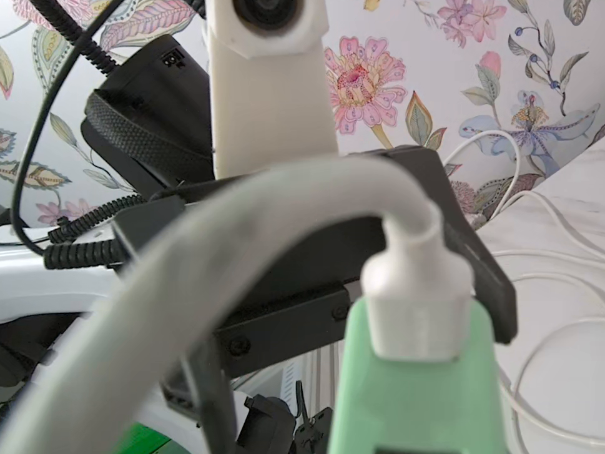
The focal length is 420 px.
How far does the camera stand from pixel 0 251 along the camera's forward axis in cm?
38.4

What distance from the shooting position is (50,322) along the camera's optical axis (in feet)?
1.25

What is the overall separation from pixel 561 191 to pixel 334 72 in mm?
382

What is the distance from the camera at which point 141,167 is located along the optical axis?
0.21 metres

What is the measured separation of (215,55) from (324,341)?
9.8cm

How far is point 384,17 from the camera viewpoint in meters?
0.60

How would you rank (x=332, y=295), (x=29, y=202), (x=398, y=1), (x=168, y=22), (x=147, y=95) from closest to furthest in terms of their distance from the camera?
(x=332, y=295) < (x=147, y=95) < (x=398, y=1) < (x=168, y=22) < (x=29, y=202)

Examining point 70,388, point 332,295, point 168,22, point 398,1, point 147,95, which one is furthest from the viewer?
point 168,22

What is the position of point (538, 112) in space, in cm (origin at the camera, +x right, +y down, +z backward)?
(39.4, -18.1, -62.9)

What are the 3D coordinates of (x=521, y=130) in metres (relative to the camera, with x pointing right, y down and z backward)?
(0.370, -0.154, -0.644)

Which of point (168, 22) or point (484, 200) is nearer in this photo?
point (168, 22)

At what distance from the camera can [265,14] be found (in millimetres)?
132

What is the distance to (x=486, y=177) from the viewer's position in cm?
68.4

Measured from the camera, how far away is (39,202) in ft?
2.54

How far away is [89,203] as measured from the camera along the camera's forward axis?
767 millimetres

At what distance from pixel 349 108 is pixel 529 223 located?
0.32m

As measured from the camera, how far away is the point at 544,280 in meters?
0.48

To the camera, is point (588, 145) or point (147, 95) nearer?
point (147, 95)

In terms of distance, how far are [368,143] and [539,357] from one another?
401mm

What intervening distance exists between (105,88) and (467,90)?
56.3 centimetres

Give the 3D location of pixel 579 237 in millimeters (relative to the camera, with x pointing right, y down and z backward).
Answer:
(359, 13, -480)

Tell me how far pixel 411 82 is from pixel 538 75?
0.21 meters

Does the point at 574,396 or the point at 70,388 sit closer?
the point at 70,388
